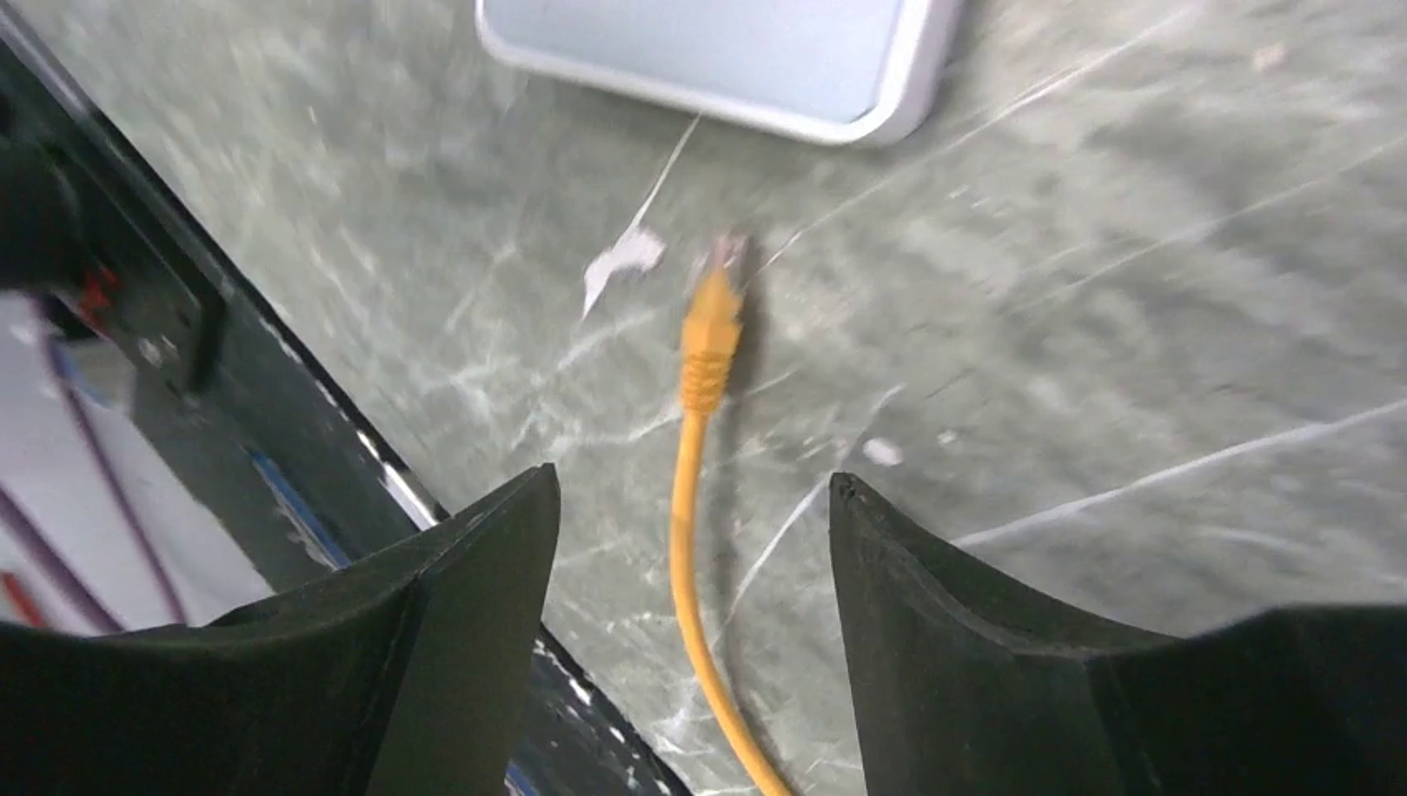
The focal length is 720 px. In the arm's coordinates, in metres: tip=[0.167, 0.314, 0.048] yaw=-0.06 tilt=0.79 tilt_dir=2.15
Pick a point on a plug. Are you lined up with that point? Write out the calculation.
Plug: at (710, 340)
Going straight down, the gripper lands at: (772, 434)
Gap right in the picture ≈ -0.011 m
Gap up in the picture ≈ 0.025 m
Picture right, in the arm's axes = (cos(yaw), sin(yaw)) = (cos(-0.06), sin(-0.06)) = (0.998, -0.060)
Picture up, in the arm's axes = (-sin(yaw), cos(yaw)) = (0.060, 0.998)
Move = gap right × picture right + gap up × picture up = -0.011 × (0.998, -0.060) + 0.025 × (0.060, 0.998) = (-0.009, 0.026) m
Goal = tip + move = (0.167, 0.314) + (-0.009, 0.026) = (0.158, 0.340) m
Distance to move = √((-0.009)² + 0.026²) = 0.028 m
Lined up (within 0.02 m)? 0.028 ≥ 0.02, so no
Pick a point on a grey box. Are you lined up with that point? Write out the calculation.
Grey box: at (730, 50)
Going straight down, the gripper lands at: (772, 434)
Gap right in the picture ≈ 0.002 m
Gap up in the picture ≈ 0.084 m
Picture right, in the arm's axes = (cos(yaw), sin(yaw)) = (cos(-0.06), sin(-0.06)) = (0.998, -0.060)
Picture up, in the arm's axes = (-sin(yaw), cos(yaw)) = (0.060, 0.998)
Move = gap right × picture right + gap up × picture up = 0.002 × (0.998, -0.060) + 0.084 × (0.060, 0.998) = (0.007, 0.084) m
Goal = tip + move = (0.167, 0.314) + (0.007, 0.084) = (0.174, 0.398) m
Distance to move = √(0.007² + 0.084²) = 0.084 m
Lined up (within 0.02 m)? 0.084 ≥ 0.02, so no
